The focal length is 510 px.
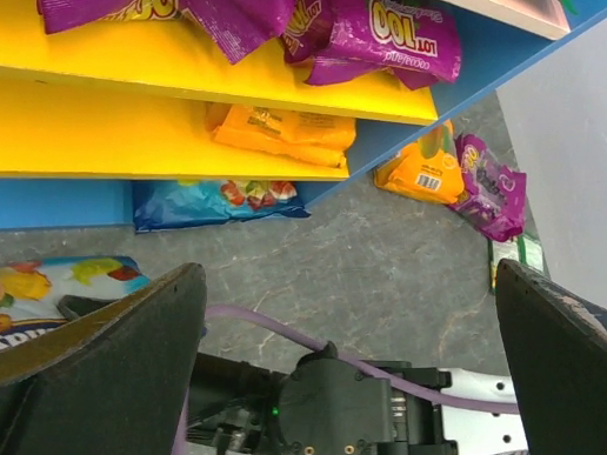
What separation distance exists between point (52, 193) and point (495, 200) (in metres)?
0.627

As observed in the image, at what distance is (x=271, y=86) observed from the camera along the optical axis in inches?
13.44

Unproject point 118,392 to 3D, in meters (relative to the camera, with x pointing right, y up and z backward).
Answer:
(-0.034, -0.031, -0.099)

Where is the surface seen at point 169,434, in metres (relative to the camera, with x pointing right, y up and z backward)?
(-0.031, -0.049, -0.125)

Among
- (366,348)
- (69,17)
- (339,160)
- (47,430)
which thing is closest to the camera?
(47,430)

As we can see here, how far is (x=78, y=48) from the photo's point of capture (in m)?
0.279

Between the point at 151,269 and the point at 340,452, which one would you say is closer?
the point at 340,452

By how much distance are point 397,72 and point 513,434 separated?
275 mm

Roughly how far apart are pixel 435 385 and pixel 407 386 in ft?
0.066

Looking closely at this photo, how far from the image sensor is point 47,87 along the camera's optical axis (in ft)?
1.313

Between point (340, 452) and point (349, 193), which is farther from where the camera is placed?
point (349, 193)

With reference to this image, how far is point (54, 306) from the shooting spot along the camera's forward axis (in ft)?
1.268

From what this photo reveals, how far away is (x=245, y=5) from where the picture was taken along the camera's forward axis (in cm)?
27.2

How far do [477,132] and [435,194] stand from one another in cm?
26.7

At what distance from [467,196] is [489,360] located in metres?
0.255

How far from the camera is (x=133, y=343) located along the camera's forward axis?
0.344ft

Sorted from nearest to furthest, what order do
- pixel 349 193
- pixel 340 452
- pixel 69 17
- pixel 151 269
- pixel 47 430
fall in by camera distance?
pixel 47 430 < pixel 69 17 < pixel 340 452 < pixel 151 269 < pixel 349 193

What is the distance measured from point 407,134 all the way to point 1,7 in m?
0.317

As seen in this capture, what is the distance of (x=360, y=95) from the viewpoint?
1.261 feet

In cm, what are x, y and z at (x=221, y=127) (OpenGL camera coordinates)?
(-6.7, 8.3, -42.9)

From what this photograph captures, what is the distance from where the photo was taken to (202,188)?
55.3 centimetres

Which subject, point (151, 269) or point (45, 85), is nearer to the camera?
point (45, 85)

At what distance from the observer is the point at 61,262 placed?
46.9 cm
